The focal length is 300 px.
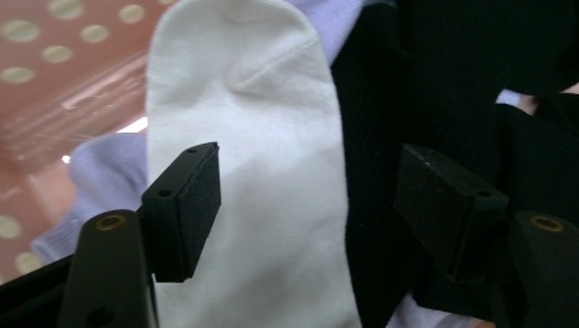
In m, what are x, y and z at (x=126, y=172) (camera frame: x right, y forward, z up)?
(-0.062, 0.113, -0.003)

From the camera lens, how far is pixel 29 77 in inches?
4.15

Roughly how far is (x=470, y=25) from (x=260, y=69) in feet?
0.288

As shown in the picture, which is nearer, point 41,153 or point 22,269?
point 22,269

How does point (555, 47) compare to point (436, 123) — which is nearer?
point (436, 123)

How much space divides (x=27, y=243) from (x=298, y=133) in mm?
105

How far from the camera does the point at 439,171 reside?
7.8cm

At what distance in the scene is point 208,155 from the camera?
3.70 inches

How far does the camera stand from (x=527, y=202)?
0.114 m

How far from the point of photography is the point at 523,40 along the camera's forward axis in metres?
0.128

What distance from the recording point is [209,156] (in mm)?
94

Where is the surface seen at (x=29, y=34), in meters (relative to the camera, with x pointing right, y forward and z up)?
(-0.081, 0.091, 0.040)

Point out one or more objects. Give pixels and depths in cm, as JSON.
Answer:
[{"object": "white sock", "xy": [260, 170], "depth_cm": 11.9}, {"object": "pale lilac sock", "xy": [103, 170], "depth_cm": 10.9}, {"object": "black sock", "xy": [383, 137], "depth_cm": 11.9}]

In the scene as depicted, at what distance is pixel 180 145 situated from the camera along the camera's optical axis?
0.119 metres

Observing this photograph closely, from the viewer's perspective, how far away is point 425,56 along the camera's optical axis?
10.9 centimetres

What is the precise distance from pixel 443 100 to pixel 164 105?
0.106 m

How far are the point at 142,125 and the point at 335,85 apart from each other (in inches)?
3.26
